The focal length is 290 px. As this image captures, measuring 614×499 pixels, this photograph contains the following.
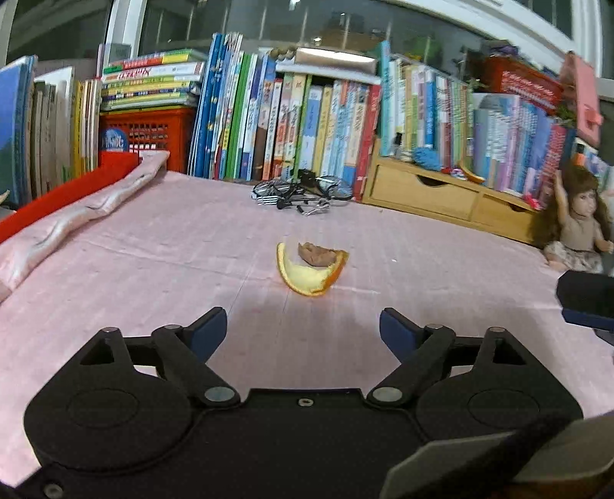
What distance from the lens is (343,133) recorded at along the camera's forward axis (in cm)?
54.0

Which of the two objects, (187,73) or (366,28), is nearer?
(187,73)

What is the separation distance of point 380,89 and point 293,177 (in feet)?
0.831

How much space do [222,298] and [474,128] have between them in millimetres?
610

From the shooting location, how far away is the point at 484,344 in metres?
0.075

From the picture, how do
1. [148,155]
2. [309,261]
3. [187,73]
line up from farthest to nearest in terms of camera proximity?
[148,155] > [187,73] > [309,261]

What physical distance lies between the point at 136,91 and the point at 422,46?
0.756 meters

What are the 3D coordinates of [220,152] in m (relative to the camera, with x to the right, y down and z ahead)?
(-0.170, -0.182, 0.542)

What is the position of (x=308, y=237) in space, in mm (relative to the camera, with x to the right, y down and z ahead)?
(5, -8, 383)

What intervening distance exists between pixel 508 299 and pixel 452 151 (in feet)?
1.241

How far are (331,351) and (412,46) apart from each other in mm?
828

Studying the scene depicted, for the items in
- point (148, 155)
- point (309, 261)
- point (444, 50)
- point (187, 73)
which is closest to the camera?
point (309, 261)

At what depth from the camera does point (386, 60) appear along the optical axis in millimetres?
469

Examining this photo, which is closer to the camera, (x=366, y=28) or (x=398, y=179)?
(x=398, y=179)

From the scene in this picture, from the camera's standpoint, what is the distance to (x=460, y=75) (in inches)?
25.86

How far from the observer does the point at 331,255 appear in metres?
0.313

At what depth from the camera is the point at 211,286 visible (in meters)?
0.262

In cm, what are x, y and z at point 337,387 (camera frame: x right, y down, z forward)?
(2.3, 10.4, 18.7)

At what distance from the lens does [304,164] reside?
23.13 inches

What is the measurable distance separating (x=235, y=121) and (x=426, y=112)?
0.399 meters

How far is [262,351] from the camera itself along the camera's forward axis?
0.206 m

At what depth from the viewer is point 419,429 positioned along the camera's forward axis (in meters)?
0.045
